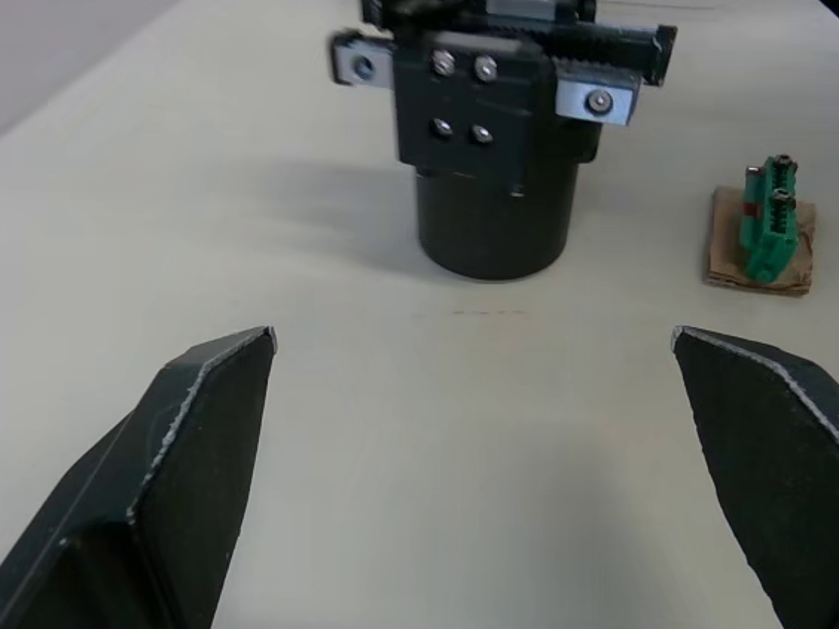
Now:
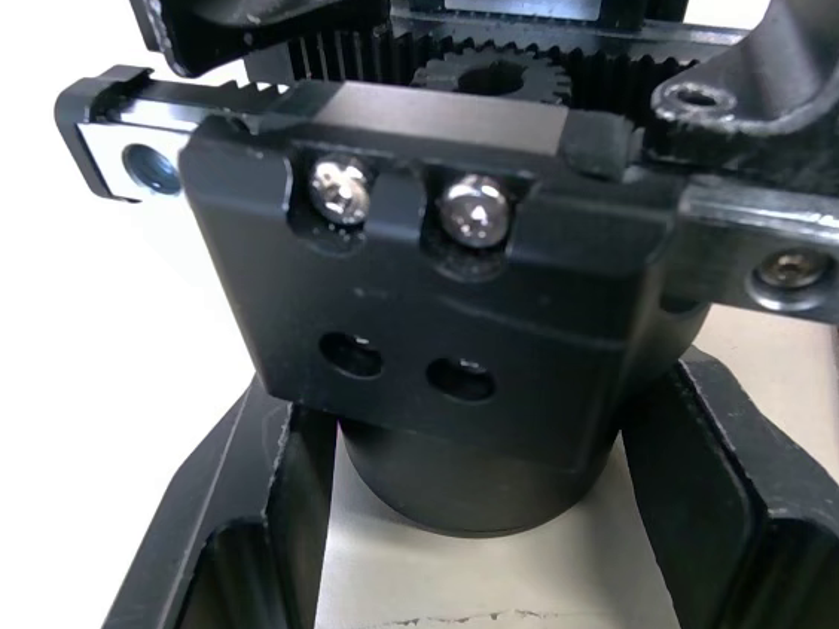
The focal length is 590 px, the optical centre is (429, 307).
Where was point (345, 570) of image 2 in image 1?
[417, 296]
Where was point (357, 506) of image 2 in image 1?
[424, 273]
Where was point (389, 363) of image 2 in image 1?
[454, 144]
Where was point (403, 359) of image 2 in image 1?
[460, 141]
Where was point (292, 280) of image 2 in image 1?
[421, 108]
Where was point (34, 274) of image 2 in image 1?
[233, 168]
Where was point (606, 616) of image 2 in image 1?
[548, 319]
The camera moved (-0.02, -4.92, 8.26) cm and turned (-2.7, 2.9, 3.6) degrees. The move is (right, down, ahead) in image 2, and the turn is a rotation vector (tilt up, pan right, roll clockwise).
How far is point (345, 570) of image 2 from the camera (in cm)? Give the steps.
Same point in image 1: (417, 296)
Lens distortion: small
Corrected for the turn = (417, 296) rotated by (2.7, -2.9, -3.6) degrees = (385, 270)
Shift in y = 270 - 570 = -300 px
Pixels from centre = 270 - 307 = -37 px
Depth = (focal length * move down - pixels from centre * move ahead) / shift = (590 * (-4.92) - (-37) * 8.26) / (-300) = (-2902.8 - (-305.62)) / (-300) = -2597.18 / (-300) = 8.7 cm
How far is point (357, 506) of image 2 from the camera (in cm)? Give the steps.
Same point in image 1: (424, 273)
Lens distortion: small
Corrected for the turn = (424, 273) rotated by (2.7, -2.9, -3.6) degrees = (391, 246)
Shift in y = 246 - 506 = -260 px
Pixels from centre = 246 - 307 = -61 px
Depth = (focal length * move down - pixels from centre * move ahead) / shift = (590 * (-4.92) - (-61) * 8.26) / (-260) = (-2902.8 - (-503.86)) / (-260) = -2398.94 / (-260) = 9.2 cm
